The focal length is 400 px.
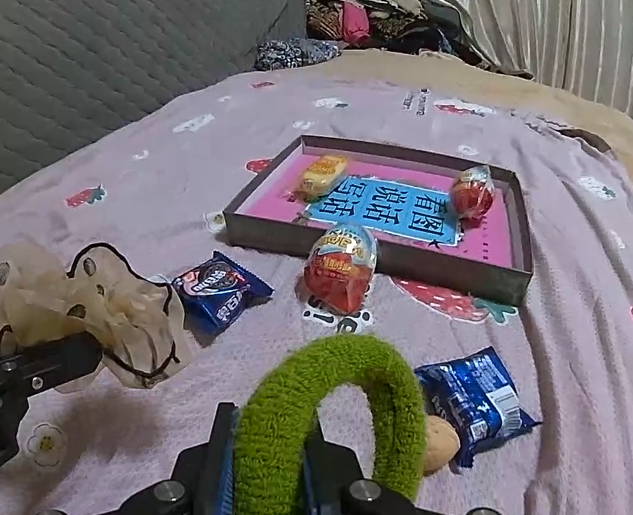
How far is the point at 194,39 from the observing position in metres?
0.995

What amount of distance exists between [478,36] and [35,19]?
2.411 meters

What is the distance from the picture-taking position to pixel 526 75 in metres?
1.974

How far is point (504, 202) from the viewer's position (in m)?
0.464

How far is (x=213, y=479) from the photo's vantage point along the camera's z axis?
0.238 feet

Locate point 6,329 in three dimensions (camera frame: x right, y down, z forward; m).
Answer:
(-0.117, 0.023, 0.115)

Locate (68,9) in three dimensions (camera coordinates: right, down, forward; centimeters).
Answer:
(-50.0, -56.6, 60.9)

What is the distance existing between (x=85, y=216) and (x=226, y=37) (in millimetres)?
962

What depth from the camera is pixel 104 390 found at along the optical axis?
0.237 meters

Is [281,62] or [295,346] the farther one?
[281,62]

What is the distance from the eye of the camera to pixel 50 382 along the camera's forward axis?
0.402ft

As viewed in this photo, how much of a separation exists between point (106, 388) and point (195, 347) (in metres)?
0.074

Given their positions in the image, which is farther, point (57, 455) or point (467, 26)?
point (467, 26)

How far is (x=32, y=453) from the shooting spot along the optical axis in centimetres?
19.2

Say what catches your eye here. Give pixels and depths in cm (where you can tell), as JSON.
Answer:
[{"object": "fuzzy green loop hair tie", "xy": [337, 436]}, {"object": "dark blue biscuit packet", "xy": [222, 295], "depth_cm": 29.6}]

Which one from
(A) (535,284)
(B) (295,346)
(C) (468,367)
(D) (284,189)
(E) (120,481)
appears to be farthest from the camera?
(D) (284,189)

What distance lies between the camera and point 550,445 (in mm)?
202

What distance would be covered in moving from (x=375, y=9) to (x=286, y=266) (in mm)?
1875
